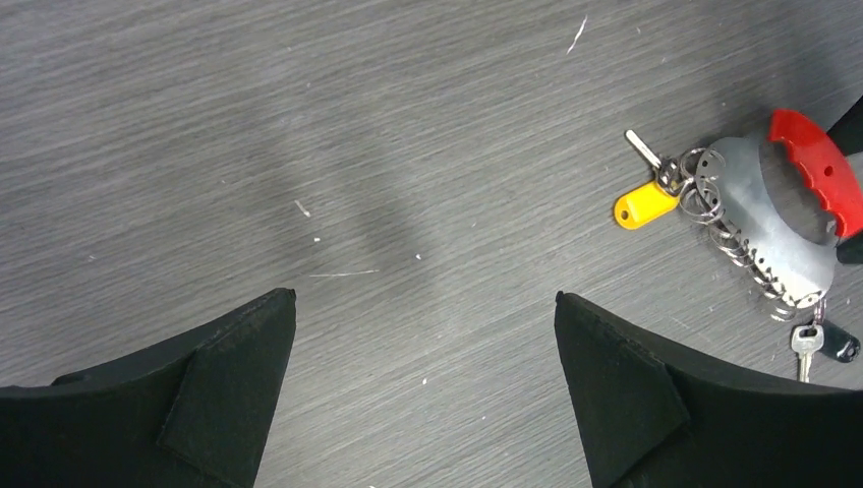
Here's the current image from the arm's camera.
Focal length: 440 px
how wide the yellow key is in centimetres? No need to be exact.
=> 2
